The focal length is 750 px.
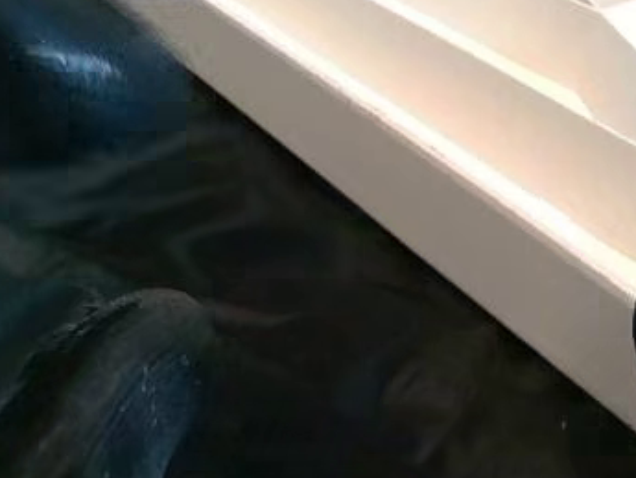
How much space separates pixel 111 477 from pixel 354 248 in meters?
0.12

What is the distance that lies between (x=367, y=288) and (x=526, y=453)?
5.3 cm

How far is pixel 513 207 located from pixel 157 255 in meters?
0.09

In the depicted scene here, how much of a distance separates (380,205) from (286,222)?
0.092 feet

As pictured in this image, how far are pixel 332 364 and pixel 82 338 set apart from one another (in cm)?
8.1

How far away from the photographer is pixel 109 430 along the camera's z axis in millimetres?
69

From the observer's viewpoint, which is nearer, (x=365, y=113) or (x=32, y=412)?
(x=32, y=412)

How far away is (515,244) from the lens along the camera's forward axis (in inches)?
5.47

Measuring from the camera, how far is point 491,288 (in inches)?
5.92

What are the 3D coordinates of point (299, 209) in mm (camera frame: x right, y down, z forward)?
(-4, -8, 192)

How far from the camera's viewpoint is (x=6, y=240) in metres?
0.19

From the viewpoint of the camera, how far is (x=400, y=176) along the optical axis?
0.16 metres

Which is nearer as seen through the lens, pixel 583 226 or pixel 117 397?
pixel 117 397

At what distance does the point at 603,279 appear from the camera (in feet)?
0.40

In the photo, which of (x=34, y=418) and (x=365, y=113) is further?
(x=365, y=113)

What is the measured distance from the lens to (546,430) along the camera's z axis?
138 millimetres

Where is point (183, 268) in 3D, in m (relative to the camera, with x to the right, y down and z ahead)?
(-0.032, 0.007, 0.178)

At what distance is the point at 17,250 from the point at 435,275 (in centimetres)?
10.2

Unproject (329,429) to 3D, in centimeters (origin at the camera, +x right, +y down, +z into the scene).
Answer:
(0.2, 3.6, 14.0)

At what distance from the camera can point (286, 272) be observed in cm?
17.6

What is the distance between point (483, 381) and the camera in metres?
0.15
